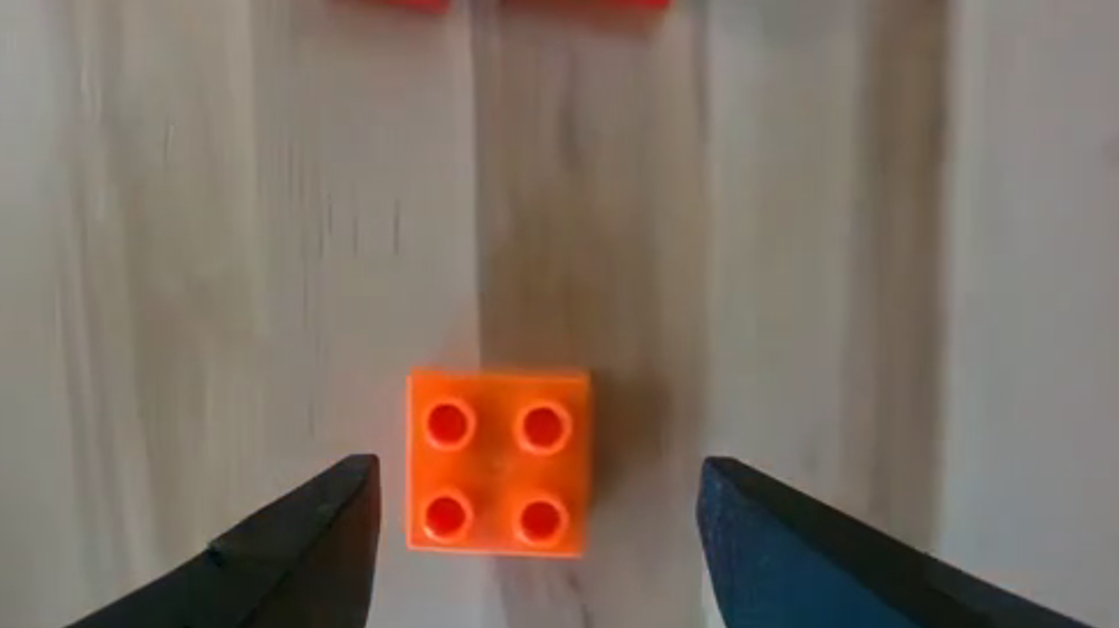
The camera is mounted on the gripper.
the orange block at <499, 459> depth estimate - 129 millimetres
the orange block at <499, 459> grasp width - 32 millimetres
